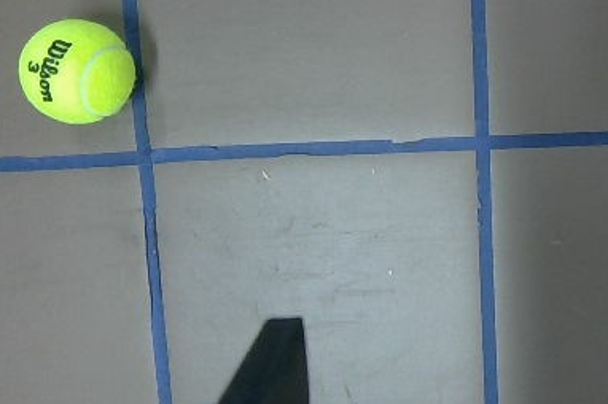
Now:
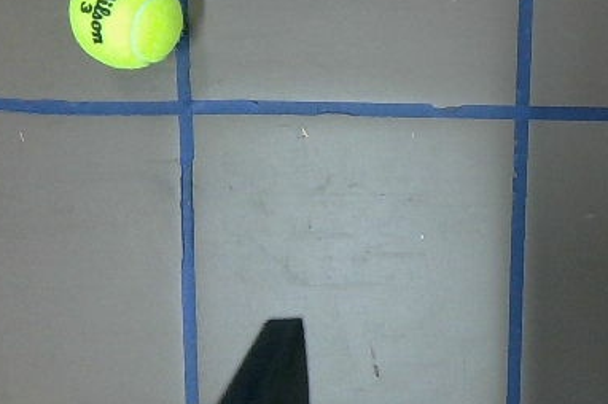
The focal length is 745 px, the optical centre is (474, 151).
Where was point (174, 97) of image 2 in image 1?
[133, 148]
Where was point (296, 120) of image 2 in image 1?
[256, 163]
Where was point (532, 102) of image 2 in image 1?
[492, 132]
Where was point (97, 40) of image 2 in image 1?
[47, 98]
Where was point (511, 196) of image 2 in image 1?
[477, 227]
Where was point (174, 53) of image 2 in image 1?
[129, 104]
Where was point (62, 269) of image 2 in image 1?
[33, 325]
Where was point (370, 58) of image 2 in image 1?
[326, 96]
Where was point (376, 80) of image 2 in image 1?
[334, 118]
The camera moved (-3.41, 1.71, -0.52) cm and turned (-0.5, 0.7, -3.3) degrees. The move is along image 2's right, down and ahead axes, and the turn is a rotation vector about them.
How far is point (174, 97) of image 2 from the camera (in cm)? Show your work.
In image 1: (133, 148)
Lens distortion: small
Corrected for the turn = (133, 148) rotated by (0.5, -0.7, 3.3) degrees = (123, 121)
Disparity in x = 123 − 174 = -51 px
Pixels from centre = 123 − 474 = -351 px
Depth = (focal length × move right − pixels from centre × move ahead) ÷ disparity = (745 × (-3.41) − (-351) × (-0.52)) ÷ (-51) = (-2540.45 − 182.52) ÷ (-51) = -2722.97 ÷ (-51) = 53.4 cm
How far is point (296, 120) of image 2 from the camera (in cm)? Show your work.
In image 1: (256, 163)
Lens distortion: small
Corrected for the turn = (256, 163) rotated by (0.5, -0.7, 3.3) degrees = (246, 144)
Disparity in x = 246 − 296 = -50 px
Pixels from centre = 246 − 474 = -228 px
Depth = (focal length × move right − pixels from centre × move ahead) ÷ disparity = (745 × (-3.41) − (-228) × (-0.52)) ÷ (-50) = (-2540.45 − 118.56) ÷ (-50) = -2659.01 ÷ (-50) = 53.2 cm
